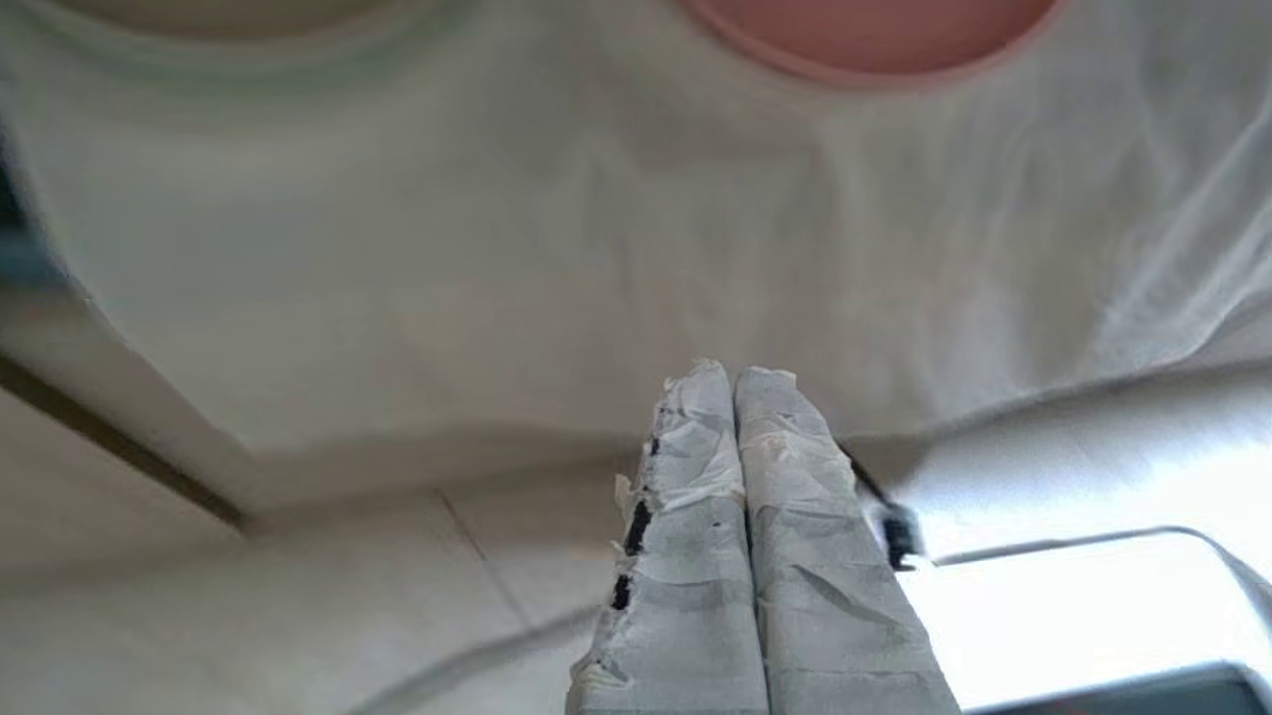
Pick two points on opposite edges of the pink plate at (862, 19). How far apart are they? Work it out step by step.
Physical span ≈ 15.5 cm
Edges: (700, 19), (1046, 19)
Span in pixels = 1046 − 700 = 346 px
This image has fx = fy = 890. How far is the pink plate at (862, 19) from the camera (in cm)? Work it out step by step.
Distance from the camera = focal length × physical span ÷ span in pixels = 890 × 15.5 ÷ 346 = 39.9 cm
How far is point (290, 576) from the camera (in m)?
0.755
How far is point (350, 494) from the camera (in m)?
0.722
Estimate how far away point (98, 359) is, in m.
0.392
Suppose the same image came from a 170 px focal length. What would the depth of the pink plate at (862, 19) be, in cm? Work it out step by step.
Distance from the camera = focal length × physical span ÷ span in pixels = 170 × 15.5 ÷ 346 = 7.6 cm
